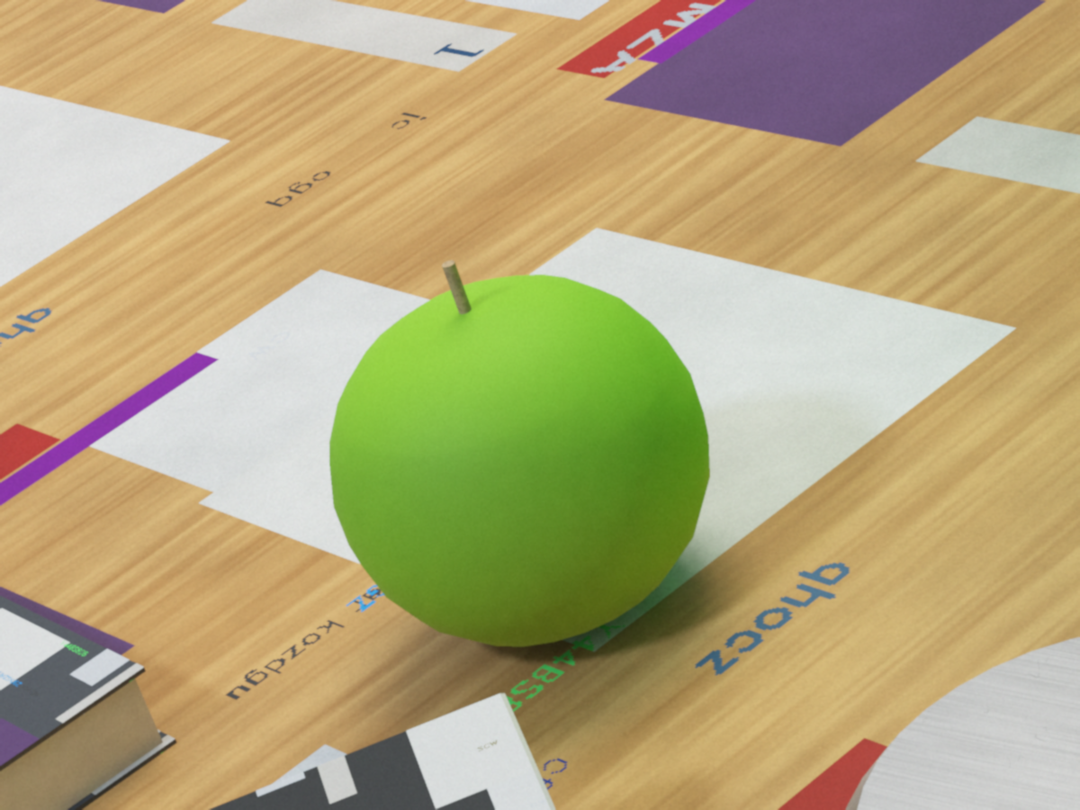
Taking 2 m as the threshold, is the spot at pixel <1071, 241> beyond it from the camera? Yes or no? no
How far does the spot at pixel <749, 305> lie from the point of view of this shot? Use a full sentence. The estimated depth of the spot at pixel <749, 305> from the camera is 0.787 m.
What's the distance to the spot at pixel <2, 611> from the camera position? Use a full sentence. The range from the camera to the spot at pixel <2, 611> is 0.732 m.
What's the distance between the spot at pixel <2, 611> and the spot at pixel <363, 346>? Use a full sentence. The estimated distance from the spot at pixel <363, 346> to the spot at pixel <2, 611> is 0.129 m.
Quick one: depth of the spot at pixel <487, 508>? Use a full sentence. The spot at pixel <487, 508> appears at a camera distance of 0.654 m.
